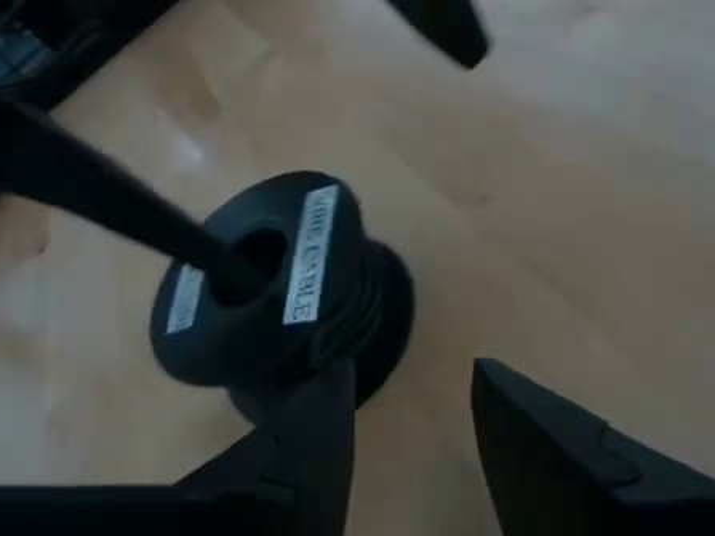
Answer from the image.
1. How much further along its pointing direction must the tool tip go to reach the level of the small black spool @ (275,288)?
1.8 cm
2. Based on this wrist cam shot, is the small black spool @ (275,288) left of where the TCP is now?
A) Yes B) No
A
